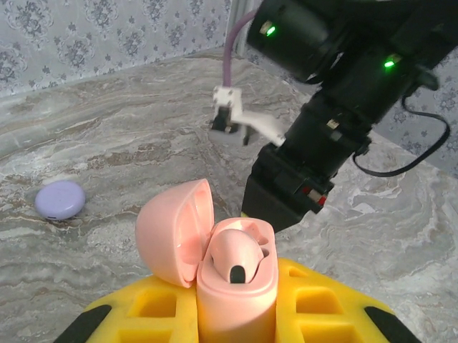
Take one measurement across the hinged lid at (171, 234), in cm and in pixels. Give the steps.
Physical span ≈ 2.9 cm
Endpoints: (157, 276), (189, 181)
Span in pixels = √((189 − 157)² + (276 − 181)²) = 100 px
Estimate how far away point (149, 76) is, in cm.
56.6
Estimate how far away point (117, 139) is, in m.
0.418
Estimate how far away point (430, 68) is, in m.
0.176
